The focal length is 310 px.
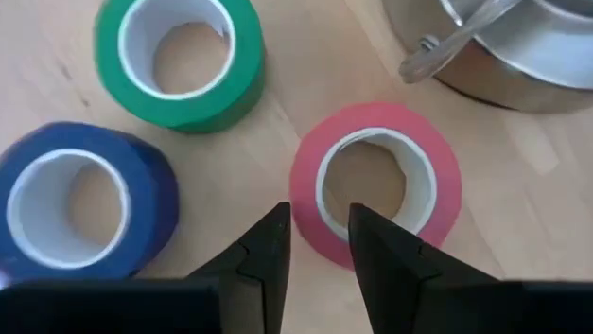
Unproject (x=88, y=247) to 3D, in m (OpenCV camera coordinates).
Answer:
(-0.086, 0.033, 0.124)

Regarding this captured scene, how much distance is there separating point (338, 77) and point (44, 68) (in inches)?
5.03

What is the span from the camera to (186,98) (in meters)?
0.108

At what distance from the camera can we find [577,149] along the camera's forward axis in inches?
5.20

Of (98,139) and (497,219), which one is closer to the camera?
(98,139)

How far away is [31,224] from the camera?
10.9 centimetres

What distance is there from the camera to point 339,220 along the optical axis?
0.130 metres

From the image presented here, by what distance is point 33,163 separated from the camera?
0.107 meters

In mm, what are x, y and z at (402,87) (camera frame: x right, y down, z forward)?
(46, -34, 132)

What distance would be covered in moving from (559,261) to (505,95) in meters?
0.076

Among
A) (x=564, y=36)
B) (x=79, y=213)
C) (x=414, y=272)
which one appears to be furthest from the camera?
(x=79, y=213)

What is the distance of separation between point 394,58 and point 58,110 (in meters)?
0.148

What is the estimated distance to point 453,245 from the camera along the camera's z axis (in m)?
0.131

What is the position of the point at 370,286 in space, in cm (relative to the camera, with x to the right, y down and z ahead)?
(2.1, 3.3, 8.5)

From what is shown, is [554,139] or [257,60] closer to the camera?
[257,60]

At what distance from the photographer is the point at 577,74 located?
10.0 centimetres

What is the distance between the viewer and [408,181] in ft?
0.421

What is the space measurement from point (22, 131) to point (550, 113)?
0.744 feet

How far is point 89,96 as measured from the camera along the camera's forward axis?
0.429 feet

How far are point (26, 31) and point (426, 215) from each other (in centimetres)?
18.3

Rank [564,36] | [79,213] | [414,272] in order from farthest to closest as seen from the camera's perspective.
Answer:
[79,213] > [564,36] > [414,272]

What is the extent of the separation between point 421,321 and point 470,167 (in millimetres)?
93

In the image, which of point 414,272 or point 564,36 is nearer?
point 414,272
